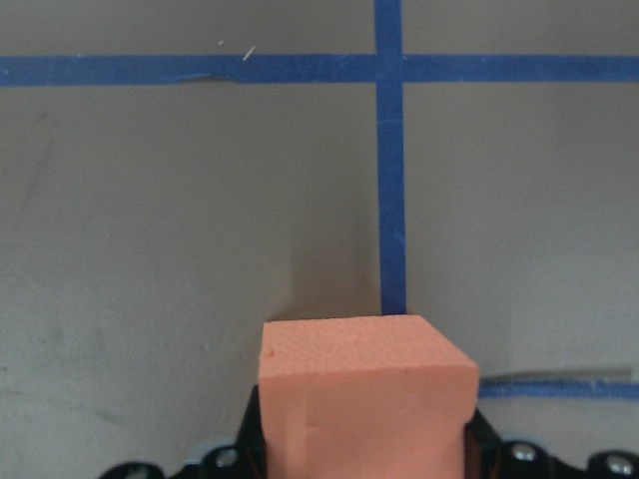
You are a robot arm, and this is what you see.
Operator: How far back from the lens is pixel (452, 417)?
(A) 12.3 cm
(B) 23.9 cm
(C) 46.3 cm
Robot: A
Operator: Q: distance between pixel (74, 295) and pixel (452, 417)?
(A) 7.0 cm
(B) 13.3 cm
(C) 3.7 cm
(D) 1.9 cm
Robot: B
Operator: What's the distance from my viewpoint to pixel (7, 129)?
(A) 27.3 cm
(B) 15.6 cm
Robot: B
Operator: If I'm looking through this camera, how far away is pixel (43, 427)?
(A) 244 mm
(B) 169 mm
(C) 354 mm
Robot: B
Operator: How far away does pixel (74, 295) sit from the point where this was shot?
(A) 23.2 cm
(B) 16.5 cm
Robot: B
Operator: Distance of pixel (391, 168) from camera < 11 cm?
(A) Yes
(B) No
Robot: B
